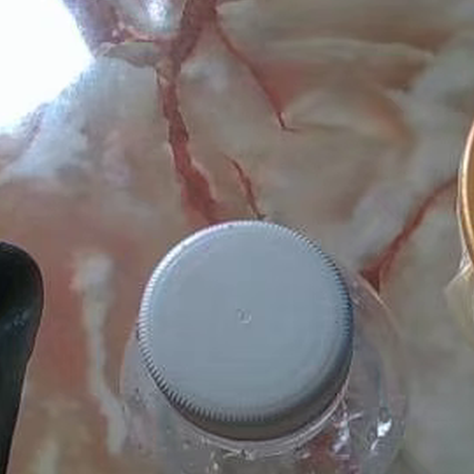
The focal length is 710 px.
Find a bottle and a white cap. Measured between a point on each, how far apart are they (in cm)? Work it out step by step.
Bottle: at (265, 406), depth ≈ 8.5 cm
White cap: at (246, 313), depth ≈ 9.1 cm
Offset across the image ≈ 1.1 cm
Depth offset = 9.1 - 8.5 = 0.6 cm
Straight-line distance = sqrt(offset across the image^2 + depth offset^2) = sqrt(1.1^2 + 0.6^2) = 1.3 cm
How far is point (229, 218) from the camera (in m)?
0.250
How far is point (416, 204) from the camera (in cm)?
23.5
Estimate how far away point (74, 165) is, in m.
0.278
